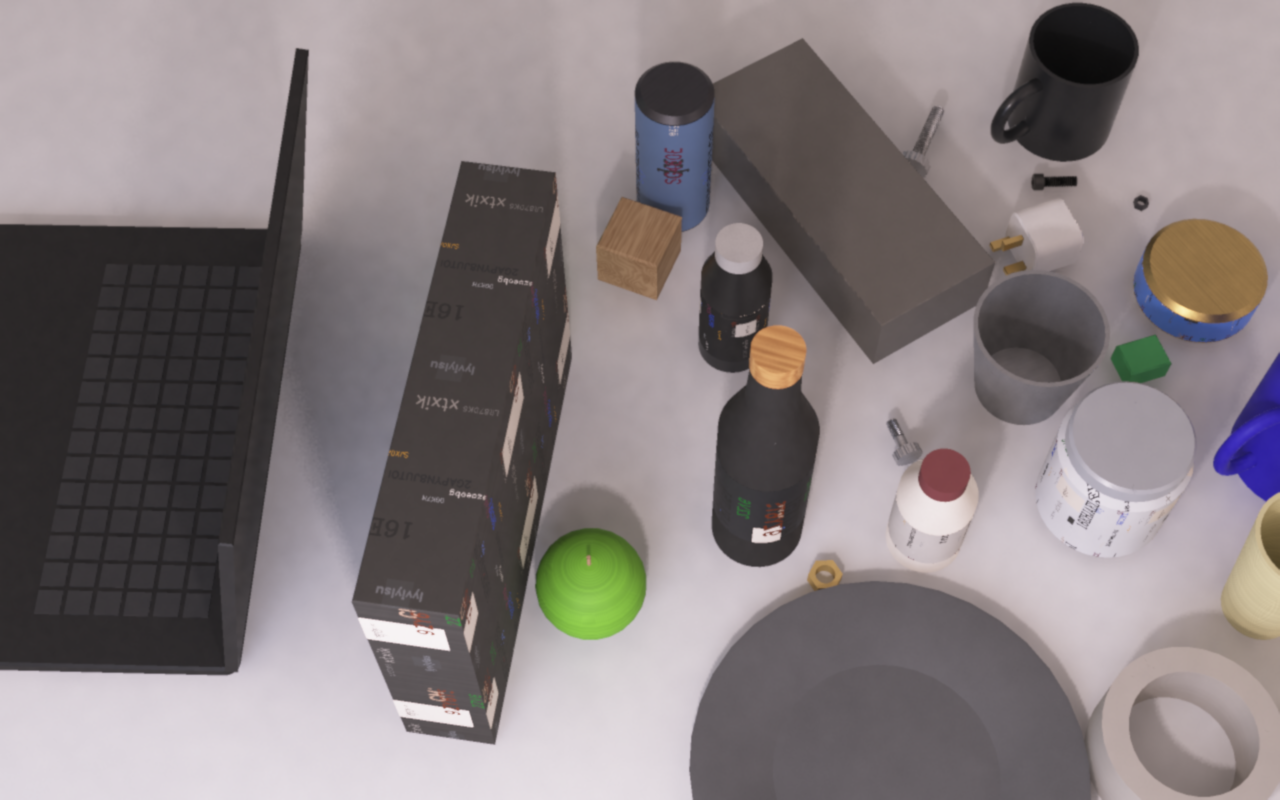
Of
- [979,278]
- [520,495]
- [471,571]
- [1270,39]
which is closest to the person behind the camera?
[471,571]

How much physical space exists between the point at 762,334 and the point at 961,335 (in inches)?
12.17

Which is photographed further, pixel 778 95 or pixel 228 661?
pixel 778 95

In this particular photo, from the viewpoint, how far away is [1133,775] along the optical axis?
1000 mm

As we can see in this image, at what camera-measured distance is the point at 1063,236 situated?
3.906ft

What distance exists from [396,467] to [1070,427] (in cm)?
42.0

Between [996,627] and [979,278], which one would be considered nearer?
[996,627]

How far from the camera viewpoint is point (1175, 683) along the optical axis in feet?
3.44

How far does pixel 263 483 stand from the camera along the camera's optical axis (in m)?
1.11

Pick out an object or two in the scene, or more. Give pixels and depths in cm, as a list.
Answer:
- can [674, 140]: 113.9 cm
- bottle [765, 455]: 98.5 cm

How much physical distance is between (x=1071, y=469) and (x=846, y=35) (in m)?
0.43

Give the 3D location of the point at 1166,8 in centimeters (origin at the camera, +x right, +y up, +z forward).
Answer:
(40.9, 30.4, 133.5)

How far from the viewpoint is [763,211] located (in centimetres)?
122.8

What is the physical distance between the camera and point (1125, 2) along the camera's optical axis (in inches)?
52.67

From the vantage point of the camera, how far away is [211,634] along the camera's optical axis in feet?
3.56

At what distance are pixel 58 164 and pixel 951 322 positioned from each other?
663 mm

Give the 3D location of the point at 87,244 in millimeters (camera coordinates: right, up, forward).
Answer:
(-394, 111, 1226)

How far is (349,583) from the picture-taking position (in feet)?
3.65
